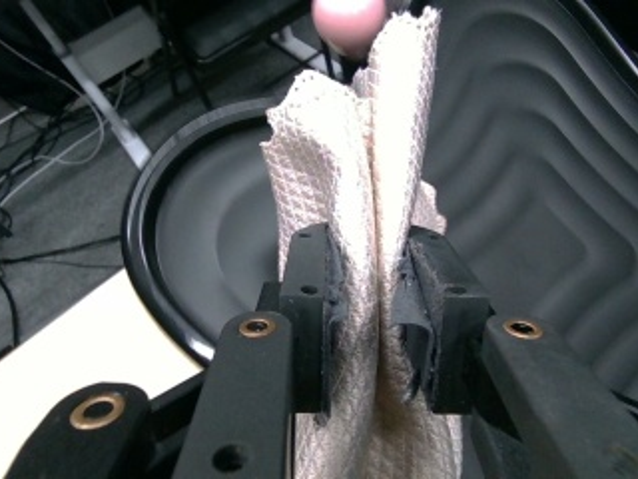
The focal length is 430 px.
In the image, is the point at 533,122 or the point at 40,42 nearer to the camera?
the point at 533,122

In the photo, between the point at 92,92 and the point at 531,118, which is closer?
the point at 531,118

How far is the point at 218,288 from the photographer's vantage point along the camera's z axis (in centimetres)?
19.0

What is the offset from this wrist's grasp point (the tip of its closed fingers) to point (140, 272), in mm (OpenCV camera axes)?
(-86, 6, 68)

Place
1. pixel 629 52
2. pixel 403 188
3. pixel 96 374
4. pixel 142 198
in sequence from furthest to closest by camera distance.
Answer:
pixel 96 374, pixel 629 52, pixel 142 198, pixel 403 188

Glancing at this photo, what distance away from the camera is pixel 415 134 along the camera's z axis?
0.324ft

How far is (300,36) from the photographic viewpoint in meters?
1.779

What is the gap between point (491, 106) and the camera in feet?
0.808

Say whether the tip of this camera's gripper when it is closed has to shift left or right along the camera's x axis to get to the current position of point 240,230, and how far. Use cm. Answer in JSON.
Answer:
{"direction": "left", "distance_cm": 4.8}

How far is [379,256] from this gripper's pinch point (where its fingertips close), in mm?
17

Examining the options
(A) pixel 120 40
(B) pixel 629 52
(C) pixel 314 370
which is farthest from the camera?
(A) pixel 120 40

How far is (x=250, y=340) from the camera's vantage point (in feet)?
0.218

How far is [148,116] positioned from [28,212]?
1.844ft

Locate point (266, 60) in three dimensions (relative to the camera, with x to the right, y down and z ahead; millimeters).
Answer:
(-216, -735, 1784)

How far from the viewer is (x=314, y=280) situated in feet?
0.261

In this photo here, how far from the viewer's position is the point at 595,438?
0.159ft

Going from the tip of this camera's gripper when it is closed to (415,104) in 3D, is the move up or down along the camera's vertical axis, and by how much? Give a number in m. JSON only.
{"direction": "up", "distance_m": 0.038}

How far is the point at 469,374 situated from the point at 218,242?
0.143m

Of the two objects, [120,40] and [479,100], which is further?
[120,40]

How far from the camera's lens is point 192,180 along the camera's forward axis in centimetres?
19.9

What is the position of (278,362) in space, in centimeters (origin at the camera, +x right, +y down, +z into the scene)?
(-0.6, 1.7, 6.2)

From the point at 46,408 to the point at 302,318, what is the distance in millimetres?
429

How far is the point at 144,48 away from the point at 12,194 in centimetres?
75.0

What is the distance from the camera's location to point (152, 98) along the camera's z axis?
1.808 meters

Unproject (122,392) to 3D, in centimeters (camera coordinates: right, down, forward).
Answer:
(-2.8, 2.2, 6.1)

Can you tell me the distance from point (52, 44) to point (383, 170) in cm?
156.2

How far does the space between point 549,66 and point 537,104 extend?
0.023 m
